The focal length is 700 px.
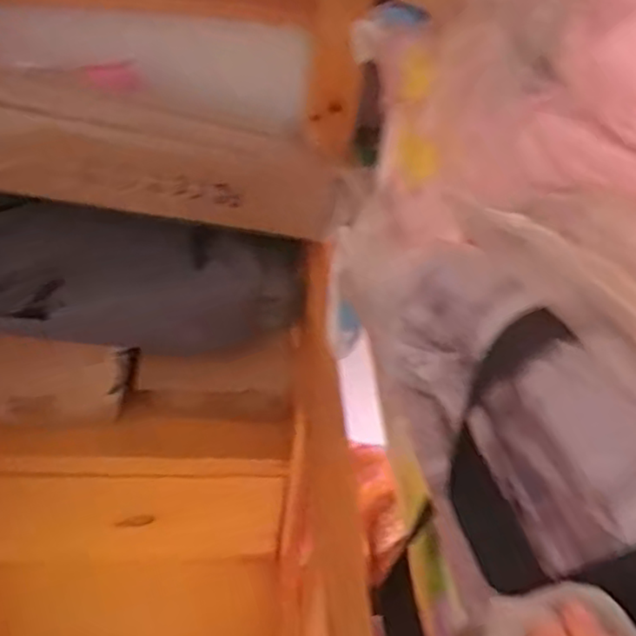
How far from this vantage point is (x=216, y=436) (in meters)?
1.022

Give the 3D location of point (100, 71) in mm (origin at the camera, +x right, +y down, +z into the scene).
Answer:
(-278, -315, 875)

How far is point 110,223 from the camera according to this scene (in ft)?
2.547

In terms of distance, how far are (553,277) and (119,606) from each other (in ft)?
3.101

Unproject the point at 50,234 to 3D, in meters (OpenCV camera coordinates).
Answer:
(-0.293, -0.092, 0.758)

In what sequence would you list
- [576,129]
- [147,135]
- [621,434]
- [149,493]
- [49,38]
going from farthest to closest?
[149,493] → [49,38] → [147,135] → [576,129] → [621,434]

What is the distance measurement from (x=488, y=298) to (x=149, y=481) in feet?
2.304

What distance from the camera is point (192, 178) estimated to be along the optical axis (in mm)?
762

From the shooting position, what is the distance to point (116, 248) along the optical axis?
78.0 centimetres

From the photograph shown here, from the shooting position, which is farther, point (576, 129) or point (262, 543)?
point (262, 543)

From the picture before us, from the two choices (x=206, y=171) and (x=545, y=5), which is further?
(x=206, y=171)

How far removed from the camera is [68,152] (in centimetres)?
68.2

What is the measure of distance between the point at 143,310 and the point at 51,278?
0.342 feet

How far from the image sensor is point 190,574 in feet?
3.593

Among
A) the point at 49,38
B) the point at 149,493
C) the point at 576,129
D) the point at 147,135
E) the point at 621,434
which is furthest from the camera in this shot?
the point at 149,493

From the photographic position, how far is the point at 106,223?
77.6cm

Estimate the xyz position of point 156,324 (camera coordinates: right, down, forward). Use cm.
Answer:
(-18.4, 0.7, 79.2)

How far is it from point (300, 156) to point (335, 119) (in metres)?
0.157

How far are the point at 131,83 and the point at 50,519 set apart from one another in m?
0.623

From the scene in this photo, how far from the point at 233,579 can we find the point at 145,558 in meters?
0.141

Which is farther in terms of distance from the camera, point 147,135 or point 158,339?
point 158,339

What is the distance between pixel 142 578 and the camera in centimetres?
108.6

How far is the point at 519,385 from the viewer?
1.180ft
